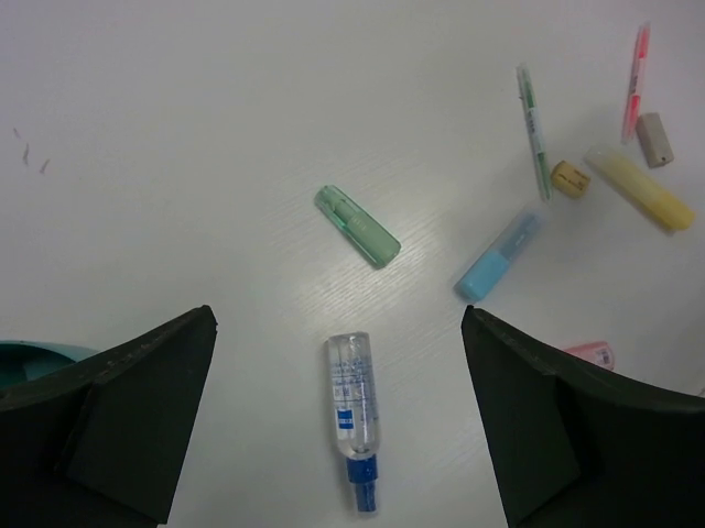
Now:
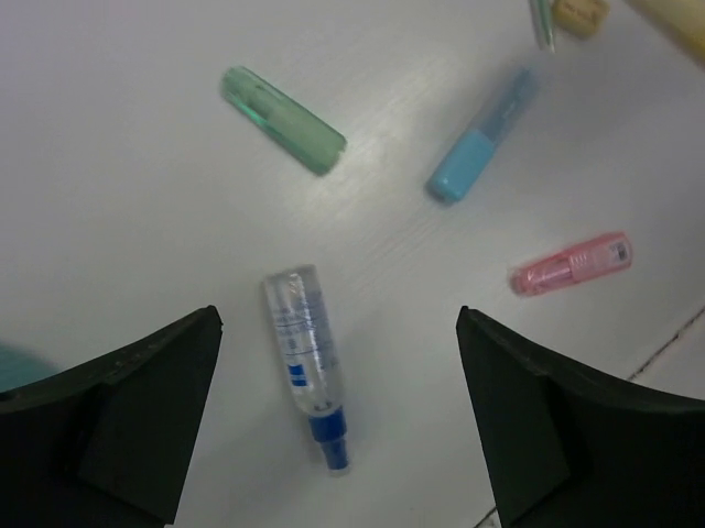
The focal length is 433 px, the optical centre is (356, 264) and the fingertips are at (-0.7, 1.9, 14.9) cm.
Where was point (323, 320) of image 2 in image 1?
[371, 379]
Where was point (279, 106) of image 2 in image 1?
[355, 215]
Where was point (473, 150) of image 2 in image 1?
[492, 264]
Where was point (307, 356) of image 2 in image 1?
[356, 404]
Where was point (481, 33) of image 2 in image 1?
[500, 185]
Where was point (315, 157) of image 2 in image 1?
[376, 255]
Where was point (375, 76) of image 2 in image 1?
[424, 204]
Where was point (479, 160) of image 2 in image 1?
[497, 272]
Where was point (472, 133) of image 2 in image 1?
[492, 252]
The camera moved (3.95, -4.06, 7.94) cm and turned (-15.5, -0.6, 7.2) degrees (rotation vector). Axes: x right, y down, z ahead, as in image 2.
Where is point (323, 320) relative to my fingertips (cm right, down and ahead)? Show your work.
Same point in image 1: (371, 379)
Lens distortion: small
Corrected for the turn = (371, 379) rotated by (15.5, 0.6, -7.2) degrees = (382, 257)
Parallax in y = 257 - 320 = -63 px
Pixels from centre = 257 - 264 = -7 px
Depth = (focal length * move down - pixels from centre * move ahead) / parallax = (433 * (-4.06) - (-7) * 7.94) / (-63) = (-1757.98 - (-55.58)) / (-63) = -1702.4 / (-63) = 27.0 cm
Right of the camera = (x - centre x) * depth / focal length = (323 - 356) * 27.0 / 433 = -2.1 cm
Down from the camera = (y - centre y) * depth / focal length = (320 - 264) * 27.0 / 433 = 3.5 cm
From the fingertips = (right, down, depth) - fingertips = (-2.1, 3.5, 27.0) - (-0.7, 1.9, 14.9) = (-1.4, 1.6, 12.1) cm
Is that point where the fingertips would close? no
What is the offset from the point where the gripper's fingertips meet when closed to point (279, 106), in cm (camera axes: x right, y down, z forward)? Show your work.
Same point in image 1: (355, 215)
Lens distortion: small
Corrected for the turn = (355, 215) rotated by (15.5, 0.6, -7.2) degrees = (345, 90)
Parallax in x = 345 - 279 = 66 px
Pixels from centre = 345 - 356 = -11 px
Depth = (focal length * move right - pixels from centre * move ahead) / parallax = (433 * 3.95 - (-11) * 7.94) / 66 = (1710.35 - (-87.34)) / 66 = 1797.69 / 66 = 27.2 cm
Right of the camera = (x - centre x) * depth / focal length = (279 - 356) * 27.2 / 433 = -4.8 cm
Down from the camera = (y - centre y) * depth / focal length = (106 - 264) * 27.2 / 433 = -9.9 cm
From the fingertips = (right, down, depth) - fingertips = (-4.8, -9.9, 27.2) - (-0.7, 1.9, 14.9) = (-4.1, -11.8, 12.3) cm
Is that point where the fingertips would close? no
